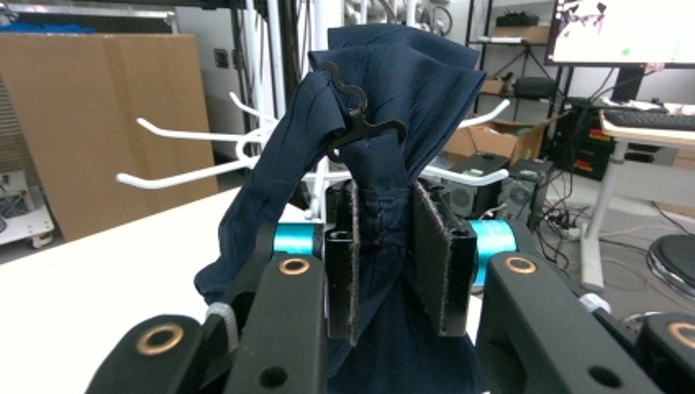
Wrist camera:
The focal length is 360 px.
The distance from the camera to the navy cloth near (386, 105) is 0.11 m.
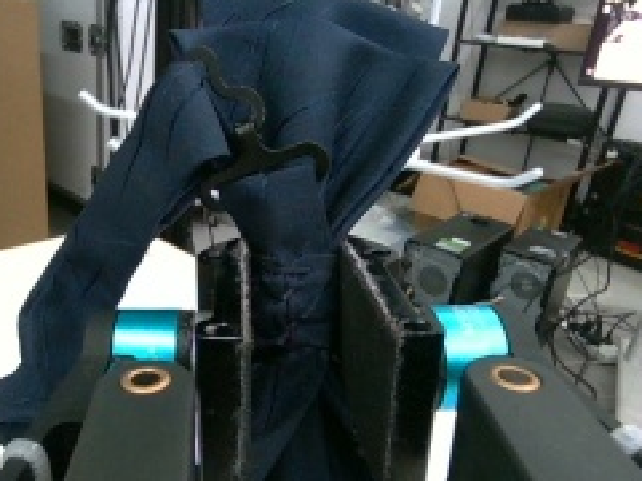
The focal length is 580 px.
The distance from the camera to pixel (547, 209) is 2.60 m.
